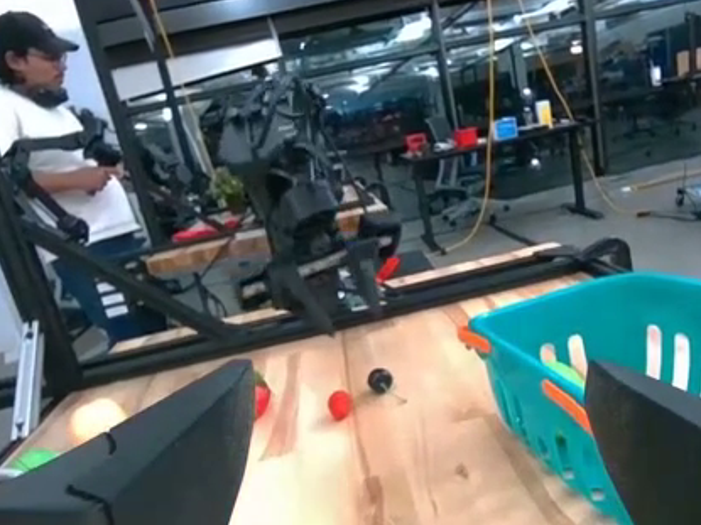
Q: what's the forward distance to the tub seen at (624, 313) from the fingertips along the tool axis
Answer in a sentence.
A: Depth-wise, along the approach, the tub seen at (624, 313) lies in front of the fingers by 323 mm.
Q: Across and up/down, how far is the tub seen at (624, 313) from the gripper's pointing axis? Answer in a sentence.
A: Aligning the claw with the tub seen at (624, 313) in the end effector's frame takes 188 mm to the right and 123 mm down.
